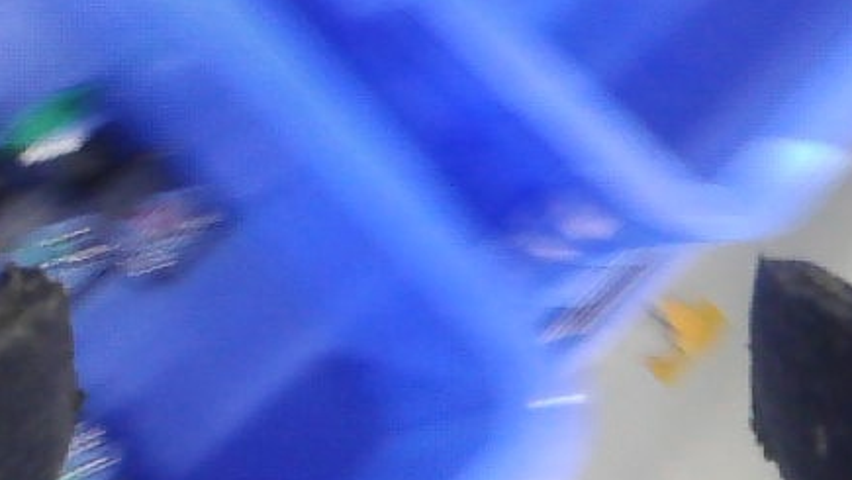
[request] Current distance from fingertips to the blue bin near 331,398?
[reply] About 0.261 m.
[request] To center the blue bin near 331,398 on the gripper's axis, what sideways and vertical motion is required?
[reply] 0.024 m left; 0.157 m down.
